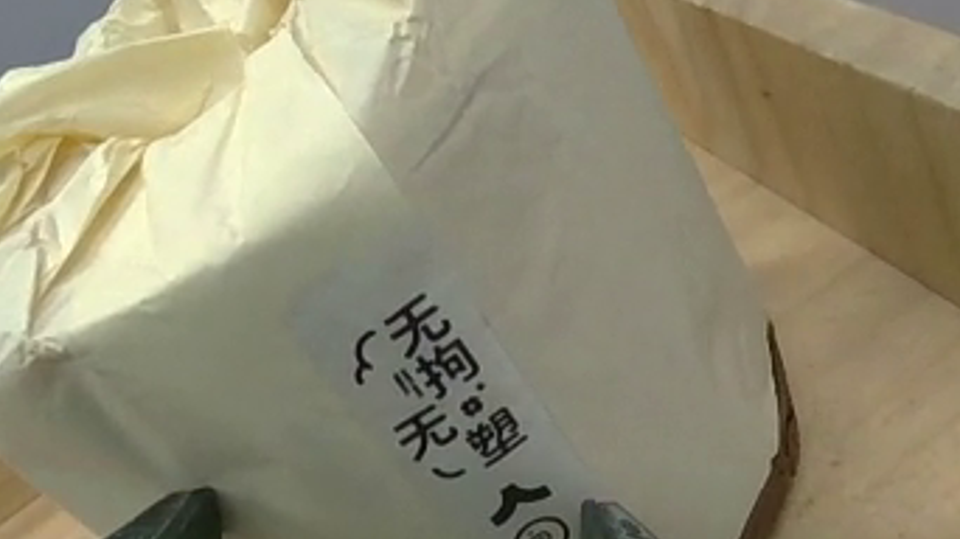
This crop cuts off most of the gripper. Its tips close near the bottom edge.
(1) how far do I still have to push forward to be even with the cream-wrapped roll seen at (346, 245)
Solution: Estimated 0.9 centimetres.
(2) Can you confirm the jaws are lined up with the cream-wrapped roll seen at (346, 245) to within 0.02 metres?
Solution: No.
